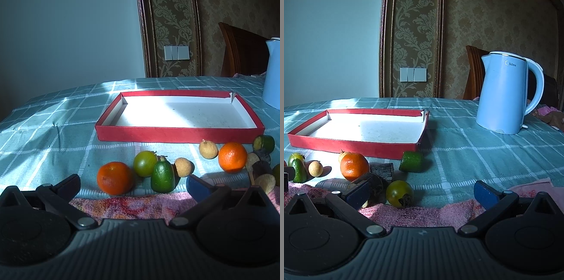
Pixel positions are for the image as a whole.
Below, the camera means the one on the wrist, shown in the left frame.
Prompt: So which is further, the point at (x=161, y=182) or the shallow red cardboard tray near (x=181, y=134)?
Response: the shallow red cardboard tray near (x=181, y=134)

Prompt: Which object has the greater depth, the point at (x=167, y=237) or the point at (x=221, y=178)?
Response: the point at (x=221, y=178)

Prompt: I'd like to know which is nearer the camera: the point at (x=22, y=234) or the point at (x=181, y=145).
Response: the point at (x=22, y=234)

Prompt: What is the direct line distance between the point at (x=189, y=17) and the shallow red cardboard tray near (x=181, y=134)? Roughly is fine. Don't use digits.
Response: nine hundred thirty-one millimetres

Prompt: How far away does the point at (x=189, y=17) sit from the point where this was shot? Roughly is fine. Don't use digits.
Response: seven hundred forty-eight millimetres

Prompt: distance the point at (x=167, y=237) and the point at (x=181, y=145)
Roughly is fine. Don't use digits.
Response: two hundred twenty-four millimetres

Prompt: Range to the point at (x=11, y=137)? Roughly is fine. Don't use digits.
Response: three hundred forty-six millimetres

